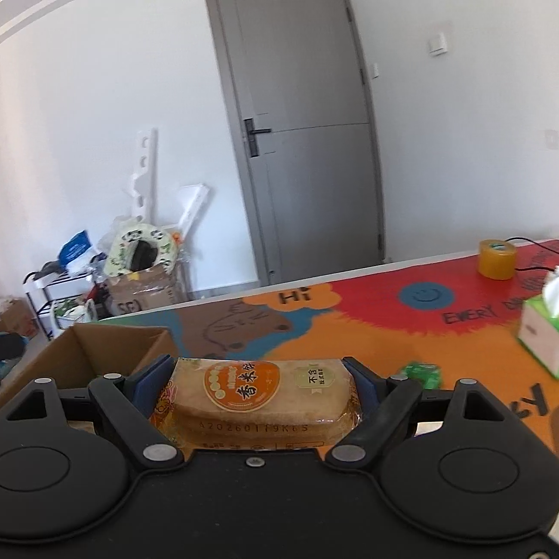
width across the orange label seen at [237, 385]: 0.026 metres
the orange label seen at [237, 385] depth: 0.109 metres
